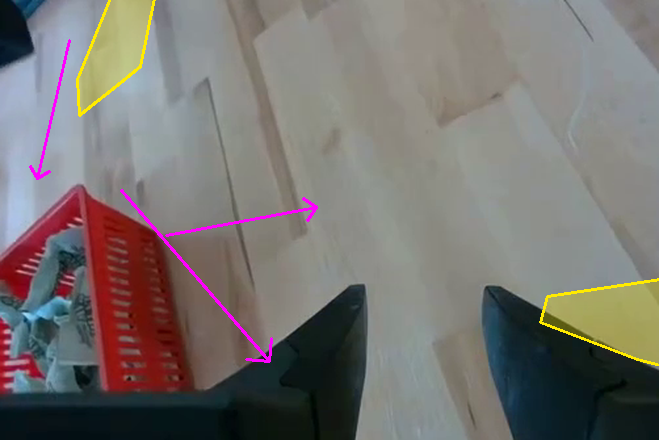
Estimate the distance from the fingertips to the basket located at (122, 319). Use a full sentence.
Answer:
Distance from the claw tips to the basket located at (122, 319) is estimated at 0.19 metres.
